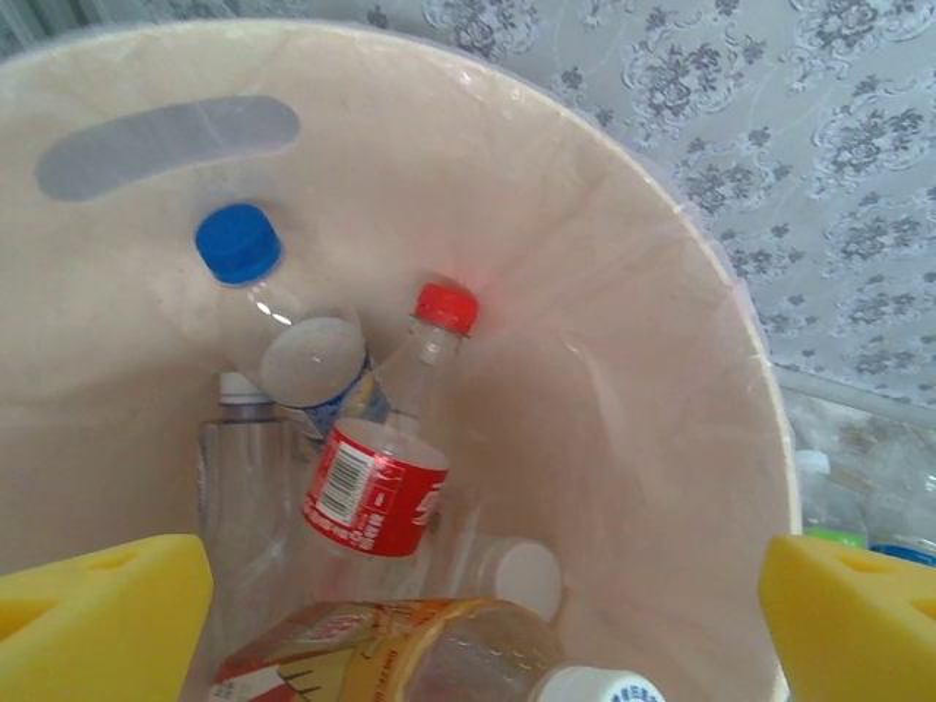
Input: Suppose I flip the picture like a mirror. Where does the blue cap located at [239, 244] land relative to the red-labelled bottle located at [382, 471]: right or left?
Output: Right.
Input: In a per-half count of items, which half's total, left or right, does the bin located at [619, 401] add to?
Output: Right.
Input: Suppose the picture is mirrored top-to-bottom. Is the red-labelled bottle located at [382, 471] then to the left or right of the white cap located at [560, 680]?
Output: Left.
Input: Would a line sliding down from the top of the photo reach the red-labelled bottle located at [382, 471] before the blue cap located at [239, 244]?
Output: No.
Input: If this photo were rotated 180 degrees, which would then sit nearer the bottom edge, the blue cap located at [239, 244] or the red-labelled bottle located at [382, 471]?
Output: The blue cap.
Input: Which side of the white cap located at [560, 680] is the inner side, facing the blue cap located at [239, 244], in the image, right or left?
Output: Left.
